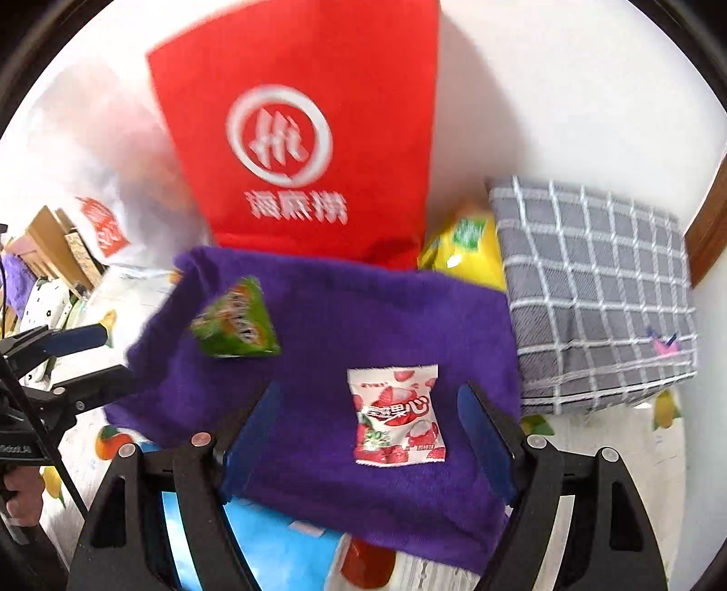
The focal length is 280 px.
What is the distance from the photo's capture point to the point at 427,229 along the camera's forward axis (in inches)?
11.74

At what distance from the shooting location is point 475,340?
21.7 cm

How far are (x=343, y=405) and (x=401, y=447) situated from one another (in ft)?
0.19

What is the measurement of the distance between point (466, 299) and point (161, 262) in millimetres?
353

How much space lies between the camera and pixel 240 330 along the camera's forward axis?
0.22 meters

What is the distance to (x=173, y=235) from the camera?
0.890 feet

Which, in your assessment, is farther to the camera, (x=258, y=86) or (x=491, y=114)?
(x=491, y=114)

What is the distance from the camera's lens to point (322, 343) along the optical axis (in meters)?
0.24

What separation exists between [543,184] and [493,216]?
72 mm

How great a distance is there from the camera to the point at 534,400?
178mm

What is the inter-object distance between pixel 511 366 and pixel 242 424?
7.45 inches

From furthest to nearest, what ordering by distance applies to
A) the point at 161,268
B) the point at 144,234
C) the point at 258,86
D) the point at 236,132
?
the point at 161,268 → the point at 144,234 → the point at 236,132 → the point at 258,86

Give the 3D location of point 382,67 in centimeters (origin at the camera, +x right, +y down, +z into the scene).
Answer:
(1.1, -14.2, 13.1)

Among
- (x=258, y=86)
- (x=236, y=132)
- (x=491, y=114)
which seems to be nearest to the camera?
(x=258, y=86)

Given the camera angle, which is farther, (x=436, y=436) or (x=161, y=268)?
(x=161, y=268)

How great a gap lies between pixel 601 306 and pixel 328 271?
0.28 meters

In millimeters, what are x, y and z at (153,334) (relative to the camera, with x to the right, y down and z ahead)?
(-211, 36, 223)

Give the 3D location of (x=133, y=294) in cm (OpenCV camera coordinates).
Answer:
(-32.7, -0.7, 30.1)

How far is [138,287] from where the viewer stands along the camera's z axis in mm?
308

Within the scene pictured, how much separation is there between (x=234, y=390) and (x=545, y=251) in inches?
12.31

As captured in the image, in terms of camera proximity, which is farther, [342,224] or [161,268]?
[161,268]

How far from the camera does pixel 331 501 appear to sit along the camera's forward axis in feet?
0.52

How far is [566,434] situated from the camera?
0.576 feet
